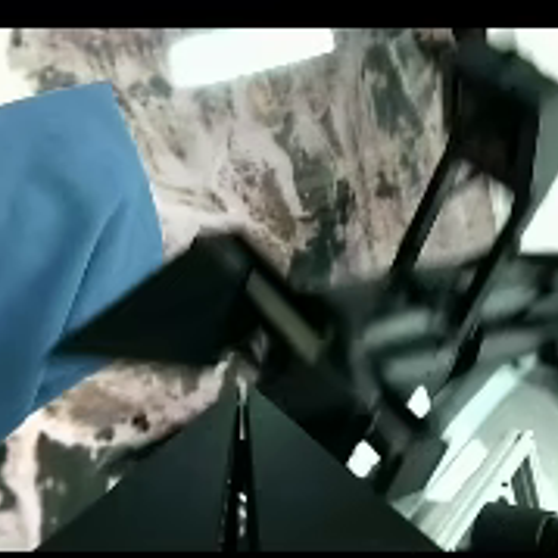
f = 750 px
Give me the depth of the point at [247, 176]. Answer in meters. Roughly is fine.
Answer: 0.59
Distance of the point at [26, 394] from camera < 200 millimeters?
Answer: No.
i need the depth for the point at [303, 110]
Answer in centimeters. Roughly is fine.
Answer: 65
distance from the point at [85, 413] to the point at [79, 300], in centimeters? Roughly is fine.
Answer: 7
